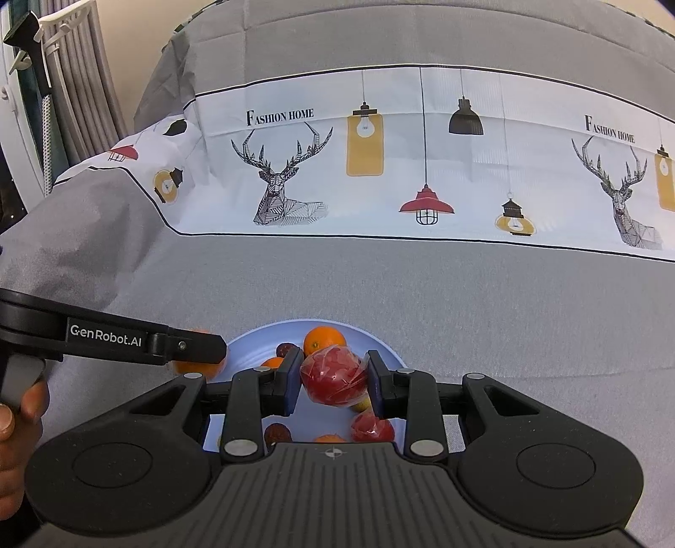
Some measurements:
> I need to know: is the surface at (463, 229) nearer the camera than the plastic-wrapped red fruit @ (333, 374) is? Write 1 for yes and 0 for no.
0
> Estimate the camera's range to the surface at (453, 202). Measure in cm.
44.5 centimetres.
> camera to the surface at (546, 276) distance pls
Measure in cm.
32.8 centimetres.
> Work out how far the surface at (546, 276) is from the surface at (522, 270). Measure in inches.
1.3 inches.
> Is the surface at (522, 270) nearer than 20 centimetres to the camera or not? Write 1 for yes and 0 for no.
0
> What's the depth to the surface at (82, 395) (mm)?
270 millimetres.
